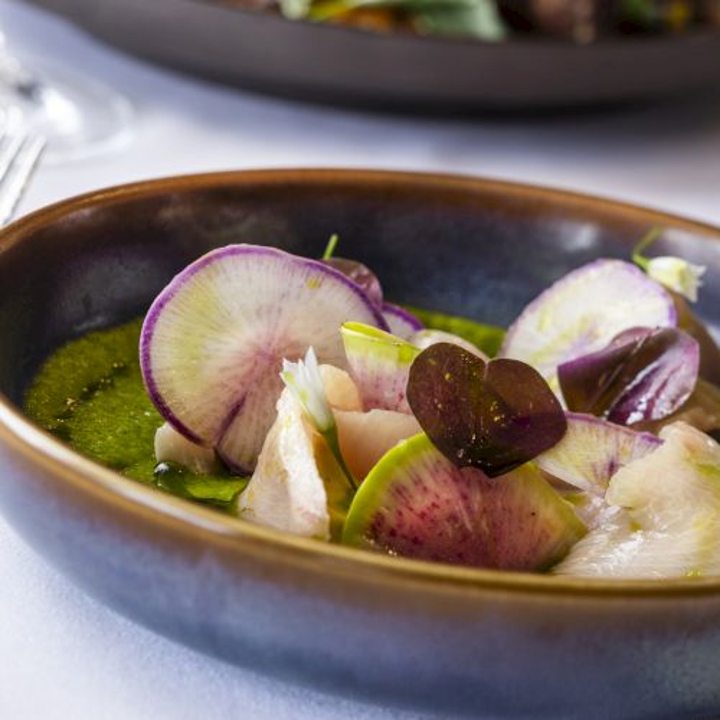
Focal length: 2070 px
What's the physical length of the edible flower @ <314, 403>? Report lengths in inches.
around 1.0 in
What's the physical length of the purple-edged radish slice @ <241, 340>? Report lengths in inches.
around 1.6 in
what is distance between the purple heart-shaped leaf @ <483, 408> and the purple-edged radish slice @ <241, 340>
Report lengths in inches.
around 2.1 in
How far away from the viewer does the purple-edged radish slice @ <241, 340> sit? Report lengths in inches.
around 15.4 in
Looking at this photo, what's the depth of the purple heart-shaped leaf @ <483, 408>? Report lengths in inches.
around 14.4 in
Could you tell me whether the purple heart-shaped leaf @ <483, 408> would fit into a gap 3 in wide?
yes
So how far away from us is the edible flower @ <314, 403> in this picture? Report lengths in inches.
around 14.1 in
